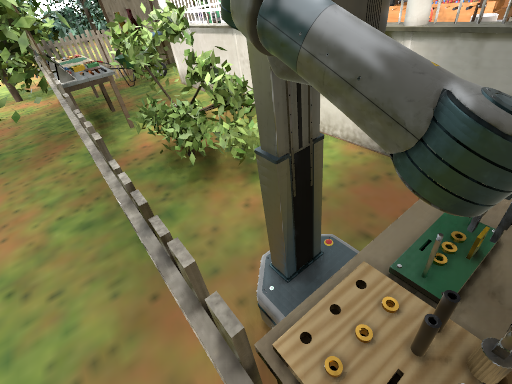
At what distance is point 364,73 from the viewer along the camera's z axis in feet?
0.921

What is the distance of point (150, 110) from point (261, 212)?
1.385 m

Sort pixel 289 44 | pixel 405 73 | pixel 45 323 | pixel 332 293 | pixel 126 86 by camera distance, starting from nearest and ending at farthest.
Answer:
1. pixel 405 73
2. pixel 289 44
3. pixel 332 293
4. pixel 45 323
5. pixel 126 86

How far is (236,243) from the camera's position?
1886 mm

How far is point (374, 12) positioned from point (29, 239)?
279.0 centimetres

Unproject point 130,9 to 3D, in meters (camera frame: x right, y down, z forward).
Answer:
(-2.931, -4.262, 6.307)

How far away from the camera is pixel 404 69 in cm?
26.1

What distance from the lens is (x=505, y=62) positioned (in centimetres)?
158.0

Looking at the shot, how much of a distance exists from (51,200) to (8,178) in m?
1.050

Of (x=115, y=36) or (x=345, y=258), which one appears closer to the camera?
(x=345, y=258)

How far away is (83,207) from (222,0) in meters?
2.578

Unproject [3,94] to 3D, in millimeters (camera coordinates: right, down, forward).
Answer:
(-6640, -2564, 7102)

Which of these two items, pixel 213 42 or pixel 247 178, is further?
pixel 213 42

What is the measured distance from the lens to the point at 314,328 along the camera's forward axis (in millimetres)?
558

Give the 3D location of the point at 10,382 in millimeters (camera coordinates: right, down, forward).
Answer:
(-1230, 954, 1352)

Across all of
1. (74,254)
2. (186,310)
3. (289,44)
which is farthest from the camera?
(74,254)

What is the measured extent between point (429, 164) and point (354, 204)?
1894 millimetres

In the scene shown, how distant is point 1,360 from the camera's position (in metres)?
1.448

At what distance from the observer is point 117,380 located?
50.97 inches

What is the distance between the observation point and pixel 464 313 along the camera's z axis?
565 mm

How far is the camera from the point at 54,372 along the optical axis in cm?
136.2

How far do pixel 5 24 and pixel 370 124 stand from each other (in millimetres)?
3817

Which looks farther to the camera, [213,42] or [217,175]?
[213,42]
